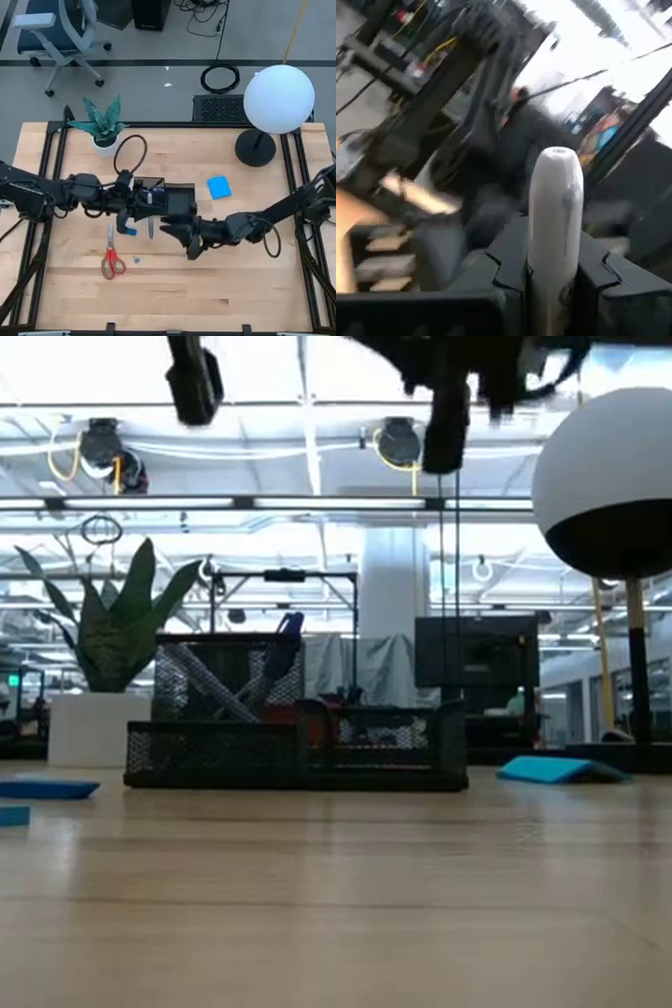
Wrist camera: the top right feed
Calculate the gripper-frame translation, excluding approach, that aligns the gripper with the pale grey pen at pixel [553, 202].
Right: 0 millimeters / up: 27 millimeters
